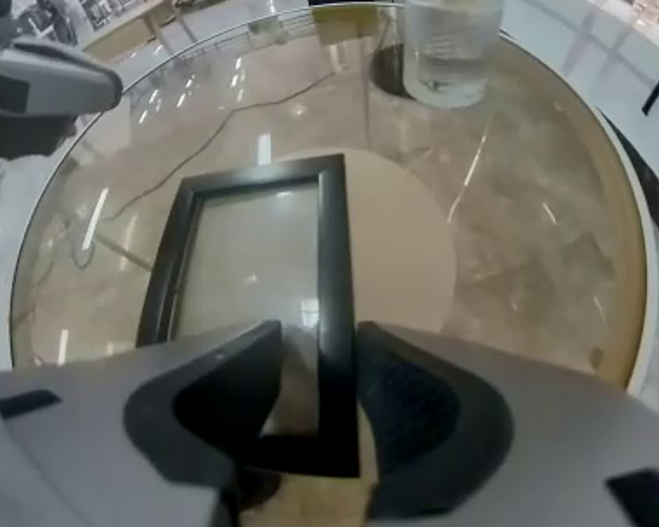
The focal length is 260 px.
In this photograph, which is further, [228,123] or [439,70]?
[228,123]

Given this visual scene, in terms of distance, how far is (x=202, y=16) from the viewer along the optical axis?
66.03 inches

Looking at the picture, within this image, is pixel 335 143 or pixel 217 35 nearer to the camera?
pixel 217 35

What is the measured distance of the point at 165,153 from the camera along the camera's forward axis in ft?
1.08

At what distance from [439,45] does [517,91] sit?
0.14m

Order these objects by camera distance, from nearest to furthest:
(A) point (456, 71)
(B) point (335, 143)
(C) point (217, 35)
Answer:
(A) point (456, 71) < (C) point (217, 35) < (B) point (335, 143)

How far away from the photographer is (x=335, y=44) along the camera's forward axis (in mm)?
315

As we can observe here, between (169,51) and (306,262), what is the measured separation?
159.0cm

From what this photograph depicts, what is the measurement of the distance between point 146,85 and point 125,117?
64 mm

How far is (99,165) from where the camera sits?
0.971 ft

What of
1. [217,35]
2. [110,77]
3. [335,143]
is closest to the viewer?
[110,77]

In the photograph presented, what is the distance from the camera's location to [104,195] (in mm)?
291

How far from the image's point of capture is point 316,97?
1.326ft

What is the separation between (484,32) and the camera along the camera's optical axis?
4.08 inches

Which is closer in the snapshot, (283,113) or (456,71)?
(456,71)

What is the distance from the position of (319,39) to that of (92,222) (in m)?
0.44

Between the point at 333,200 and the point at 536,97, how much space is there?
0.22m

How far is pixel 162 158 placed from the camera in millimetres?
327

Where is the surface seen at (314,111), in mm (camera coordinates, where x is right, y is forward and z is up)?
(-27, 429, 281)

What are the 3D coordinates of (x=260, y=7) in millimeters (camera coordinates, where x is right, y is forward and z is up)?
(-582, 1464, 2110)

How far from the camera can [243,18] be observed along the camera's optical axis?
142.5 centimetres

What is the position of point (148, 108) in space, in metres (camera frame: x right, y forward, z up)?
(-0.300, 0.316, 0.236)

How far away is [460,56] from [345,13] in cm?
28.8
